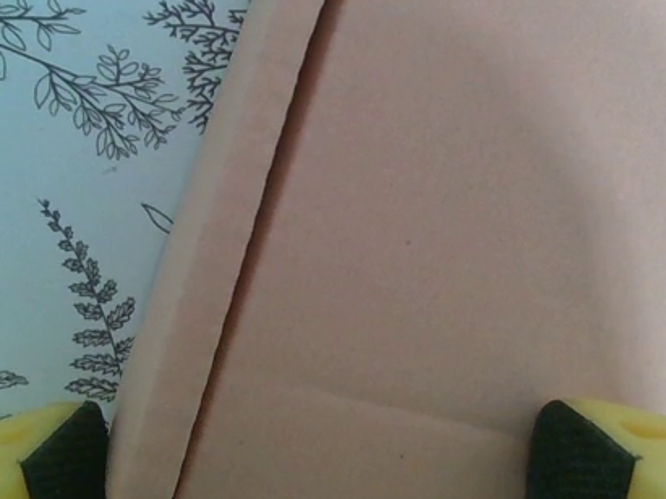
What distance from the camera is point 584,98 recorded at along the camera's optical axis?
9.0cm

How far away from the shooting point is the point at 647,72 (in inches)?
3.68

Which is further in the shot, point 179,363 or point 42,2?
point 42,2

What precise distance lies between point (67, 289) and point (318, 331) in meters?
0.048

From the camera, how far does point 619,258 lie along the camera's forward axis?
95 millimetres

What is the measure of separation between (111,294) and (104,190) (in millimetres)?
18

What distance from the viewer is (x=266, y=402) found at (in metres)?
0.081

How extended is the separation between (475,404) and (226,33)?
7.4 cm

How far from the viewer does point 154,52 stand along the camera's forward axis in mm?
106

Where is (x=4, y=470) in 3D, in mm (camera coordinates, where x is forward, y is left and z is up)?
(70, 37, -25)

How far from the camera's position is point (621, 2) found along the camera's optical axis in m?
0.091

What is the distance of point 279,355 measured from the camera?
0.081m

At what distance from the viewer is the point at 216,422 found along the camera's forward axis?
0.078 m

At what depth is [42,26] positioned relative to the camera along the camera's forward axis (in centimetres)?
9.9

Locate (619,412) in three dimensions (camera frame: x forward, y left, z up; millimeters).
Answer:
(86, -38, -21)

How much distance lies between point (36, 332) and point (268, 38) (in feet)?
0.208

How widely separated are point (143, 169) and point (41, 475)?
0.169ft

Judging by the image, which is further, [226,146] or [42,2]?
[42,2]

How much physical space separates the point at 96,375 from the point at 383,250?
57 millimetres

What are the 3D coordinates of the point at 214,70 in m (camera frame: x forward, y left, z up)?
(0.110, 0.021, 0.032)
